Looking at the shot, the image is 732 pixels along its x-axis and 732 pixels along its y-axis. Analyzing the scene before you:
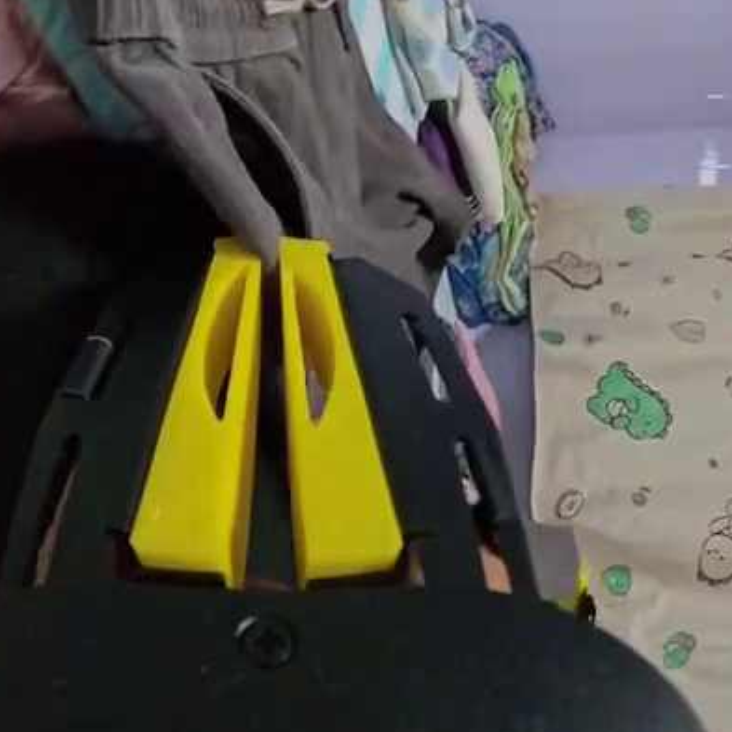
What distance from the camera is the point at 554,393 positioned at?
1.843 metres

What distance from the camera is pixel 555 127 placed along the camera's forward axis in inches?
96.29

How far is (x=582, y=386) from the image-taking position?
6.019 feet

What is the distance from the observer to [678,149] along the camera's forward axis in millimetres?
2292

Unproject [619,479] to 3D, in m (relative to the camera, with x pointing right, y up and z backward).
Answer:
(0.860, -0.415, -1.705)

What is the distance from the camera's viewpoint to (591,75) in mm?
2166

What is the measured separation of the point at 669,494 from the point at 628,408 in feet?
1.093

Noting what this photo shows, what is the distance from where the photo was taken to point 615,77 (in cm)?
215.5

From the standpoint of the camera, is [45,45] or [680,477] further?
[680,477]

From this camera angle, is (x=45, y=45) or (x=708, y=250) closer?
(x=45, y=45)

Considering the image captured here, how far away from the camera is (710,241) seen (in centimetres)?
195.4

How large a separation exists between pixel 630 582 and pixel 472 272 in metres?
1.192

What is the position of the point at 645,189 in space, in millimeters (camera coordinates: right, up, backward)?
(1309, 730, -2144)

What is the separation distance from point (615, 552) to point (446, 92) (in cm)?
151.1

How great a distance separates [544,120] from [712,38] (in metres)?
0.956

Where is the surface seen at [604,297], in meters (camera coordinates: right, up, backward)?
(0.947, 0.231, -1.969)

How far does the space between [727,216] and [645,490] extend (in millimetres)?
1252

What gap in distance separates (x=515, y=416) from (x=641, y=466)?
485mm

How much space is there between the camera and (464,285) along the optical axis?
188.0cm

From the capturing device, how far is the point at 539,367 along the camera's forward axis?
188.4 cm
